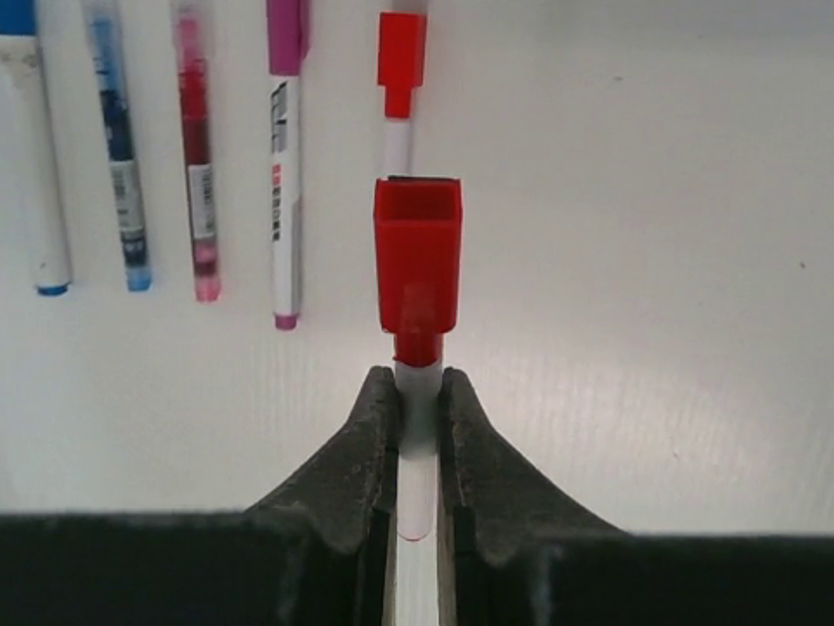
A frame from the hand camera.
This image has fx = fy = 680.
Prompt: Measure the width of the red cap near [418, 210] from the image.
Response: approximately 1.3 cm

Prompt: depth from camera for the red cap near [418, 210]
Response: approximately 10.2 cm

